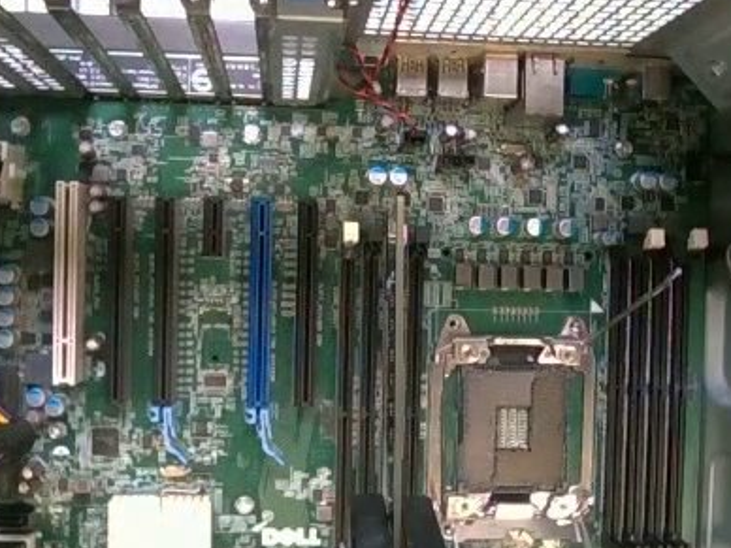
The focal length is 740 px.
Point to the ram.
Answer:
[396, 364]

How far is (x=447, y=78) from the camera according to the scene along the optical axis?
32.3cm

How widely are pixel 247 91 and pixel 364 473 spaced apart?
0.570ft

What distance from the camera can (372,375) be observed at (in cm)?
33.0

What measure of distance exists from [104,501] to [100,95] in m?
0.179

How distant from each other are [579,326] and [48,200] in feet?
0.797

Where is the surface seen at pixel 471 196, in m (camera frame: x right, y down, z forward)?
(0.048, -0.035, 0.340)

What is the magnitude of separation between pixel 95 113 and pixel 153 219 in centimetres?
5.3

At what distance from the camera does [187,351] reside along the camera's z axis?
0.325 meters

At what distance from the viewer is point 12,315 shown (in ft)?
1.009

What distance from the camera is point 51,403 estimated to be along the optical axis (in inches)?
12.21

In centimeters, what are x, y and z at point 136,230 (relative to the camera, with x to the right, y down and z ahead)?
(-10.1, -1.9, 32.3)

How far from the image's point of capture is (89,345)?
306 mm

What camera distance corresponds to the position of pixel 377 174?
1.071ft

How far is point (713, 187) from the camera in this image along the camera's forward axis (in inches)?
13.71

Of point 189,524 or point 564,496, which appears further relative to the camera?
point 564,496
